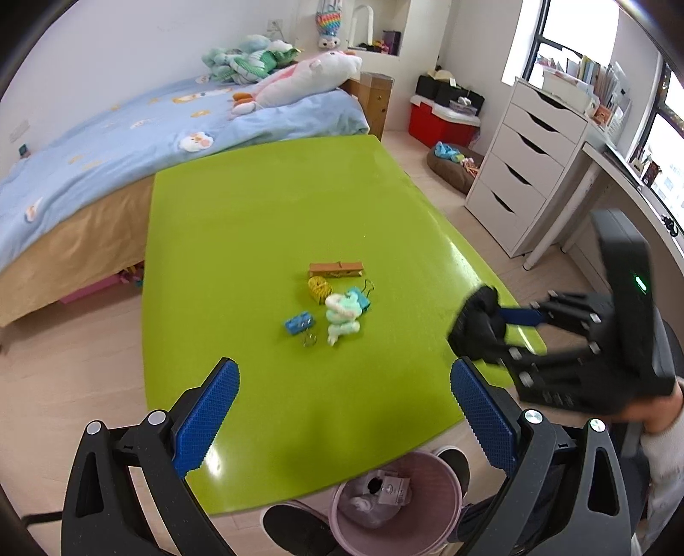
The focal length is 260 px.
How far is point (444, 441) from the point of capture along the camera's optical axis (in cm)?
53.6

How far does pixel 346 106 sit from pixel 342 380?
597 mm

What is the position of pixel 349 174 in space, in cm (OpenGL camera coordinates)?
(0.7, 20.3, -43.4)

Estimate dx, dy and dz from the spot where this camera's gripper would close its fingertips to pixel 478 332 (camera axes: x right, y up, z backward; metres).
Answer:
(0.102, 0.002, -0.052)

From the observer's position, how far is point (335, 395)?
0.724ft

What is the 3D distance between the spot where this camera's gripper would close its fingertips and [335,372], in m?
0.111

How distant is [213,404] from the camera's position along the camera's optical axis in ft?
0.273

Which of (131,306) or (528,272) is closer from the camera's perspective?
(131,306)

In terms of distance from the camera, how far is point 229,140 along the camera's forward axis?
0.455m

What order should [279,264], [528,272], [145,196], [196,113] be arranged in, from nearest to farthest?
[279,264]
[145,196]
[196,113]
[528,272]

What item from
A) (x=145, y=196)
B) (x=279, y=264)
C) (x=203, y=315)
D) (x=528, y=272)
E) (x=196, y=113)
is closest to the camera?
(x=203, y=315)

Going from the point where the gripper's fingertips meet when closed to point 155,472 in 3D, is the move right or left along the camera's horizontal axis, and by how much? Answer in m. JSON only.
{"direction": "left", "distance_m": 0.048}

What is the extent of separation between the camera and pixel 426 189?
3.808 feet

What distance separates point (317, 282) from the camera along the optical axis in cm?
27.5

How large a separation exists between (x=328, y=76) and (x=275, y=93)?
14.3cm

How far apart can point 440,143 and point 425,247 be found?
1250 millimetres

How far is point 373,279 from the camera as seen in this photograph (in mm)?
303

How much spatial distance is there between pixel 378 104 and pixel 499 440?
0.669 meters

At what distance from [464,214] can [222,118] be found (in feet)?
3.417

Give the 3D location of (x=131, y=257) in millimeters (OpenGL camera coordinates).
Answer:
(-577, 86, -531)

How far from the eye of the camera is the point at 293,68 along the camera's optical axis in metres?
0.510

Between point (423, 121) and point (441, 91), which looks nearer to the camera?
point (441, 91)

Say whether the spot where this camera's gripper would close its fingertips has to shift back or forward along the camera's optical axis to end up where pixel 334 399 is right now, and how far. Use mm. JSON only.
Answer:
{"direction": "forward", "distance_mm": 88}

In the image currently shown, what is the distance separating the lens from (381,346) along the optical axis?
10.02 inches

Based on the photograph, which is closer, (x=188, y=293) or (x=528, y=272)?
(x=188, y=293)

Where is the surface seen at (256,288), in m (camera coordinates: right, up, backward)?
(-0.097, 0.001, -0.275)

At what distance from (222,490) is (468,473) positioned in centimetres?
55.5
